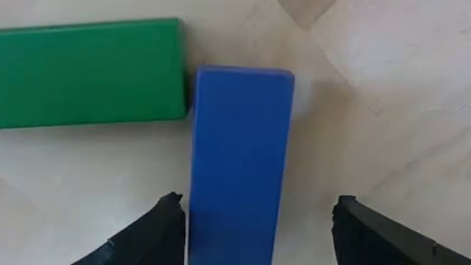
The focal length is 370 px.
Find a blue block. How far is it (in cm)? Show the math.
Position in the image: (242, 105)
Edge pixels: (191, 191), (279, 198)
Span in the image = √((279 − 191)² + (198 − 191)²) = 88 px
Physical span ≈ 2.3 cm
Depth = focal length × physical span / span in the image = 370 × 2.3 / 88 = 9.7 cm
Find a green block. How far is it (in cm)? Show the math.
Position in the image: (92, 74)
Edge pixels: (26, 28), (31, 126)
Span in the image = √((31 − 26)² + (126 − 28)²) = 98 px
Physical span ≈ 2.4 cm
Depth = focal length × physical span / span in the image = 370 × 2.4 / 98 = 9.1 cm
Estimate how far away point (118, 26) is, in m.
0.085
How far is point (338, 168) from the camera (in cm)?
10.9
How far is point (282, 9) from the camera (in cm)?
9.6
